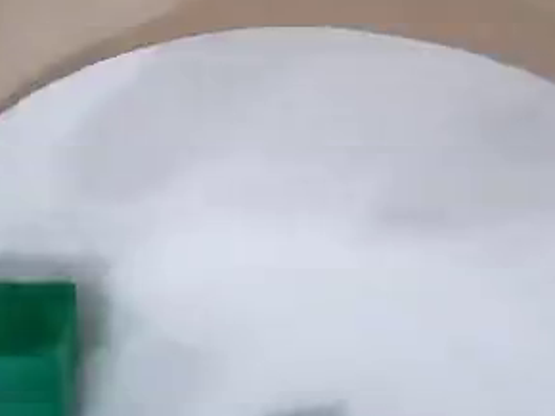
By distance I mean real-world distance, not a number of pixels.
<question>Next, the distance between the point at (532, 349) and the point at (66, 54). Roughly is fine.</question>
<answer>approx 99 mm</answer>
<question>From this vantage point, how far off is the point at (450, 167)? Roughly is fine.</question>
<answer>About 117 mm.</answer>
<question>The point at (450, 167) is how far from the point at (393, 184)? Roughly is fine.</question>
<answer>Approximately 9 mm.</answer>
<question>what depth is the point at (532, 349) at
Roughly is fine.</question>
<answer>131 mm or so.</answer>
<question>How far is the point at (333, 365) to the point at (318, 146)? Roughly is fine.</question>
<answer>45 mm</answer>
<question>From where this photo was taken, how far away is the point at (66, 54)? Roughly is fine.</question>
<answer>It's roughly 113 mm from the lens.</answer>
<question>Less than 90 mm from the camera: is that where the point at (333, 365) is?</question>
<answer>no</answer>
